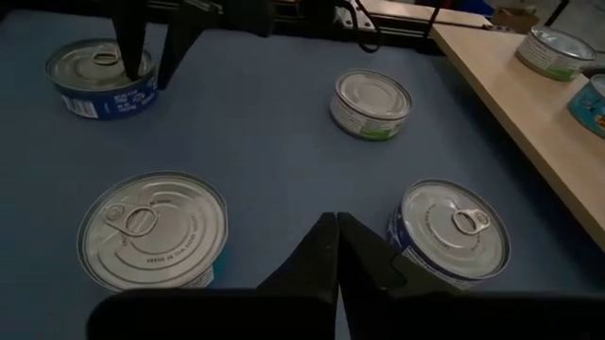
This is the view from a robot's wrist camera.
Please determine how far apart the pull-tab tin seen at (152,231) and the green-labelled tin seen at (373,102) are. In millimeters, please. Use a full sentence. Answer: The vector from the pull-tab tin seen at (152,231) to the green-labelled tin seen at (373,102) has a length of 235 millimeters.
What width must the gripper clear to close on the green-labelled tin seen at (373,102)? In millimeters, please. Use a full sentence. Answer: The green-labelled tin seen at (373,102) is approximately 78 millimeters in width.
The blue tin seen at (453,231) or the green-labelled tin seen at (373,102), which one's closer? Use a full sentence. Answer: Between the green-labelled tin seen at (373,102) and the blue tin seen at (453,231), the one that comes first in depth is the blue tin.
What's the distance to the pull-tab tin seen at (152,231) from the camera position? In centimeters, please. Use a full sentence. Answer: From where the picture was taken, the pull-tab tin seen at (152,231) is about 19 centimeters away.
